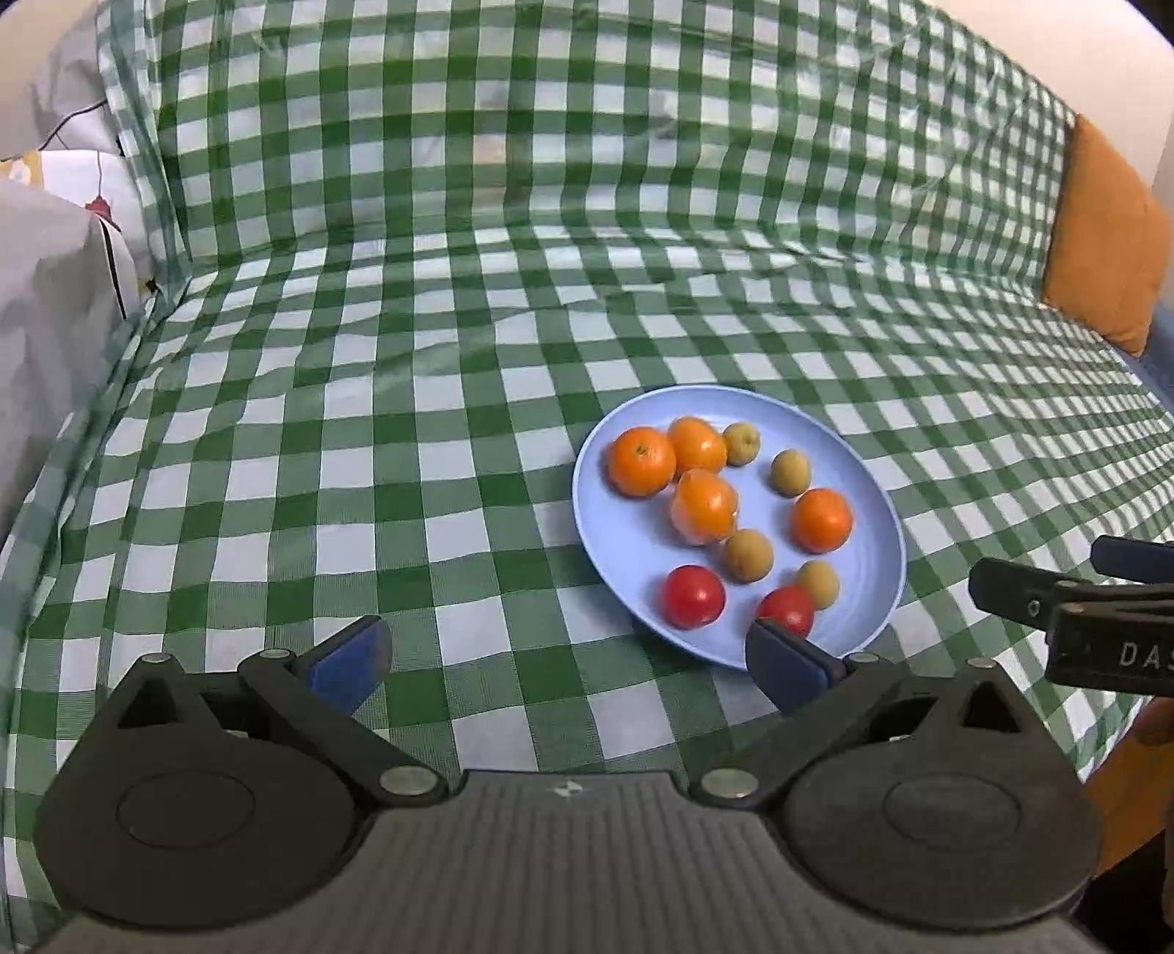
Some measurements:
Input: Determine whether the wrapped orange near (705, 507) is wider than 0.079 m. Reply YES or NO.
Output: NO
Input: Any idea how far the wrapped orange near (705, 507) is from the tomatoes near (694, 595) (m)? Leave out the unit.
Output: 0.047
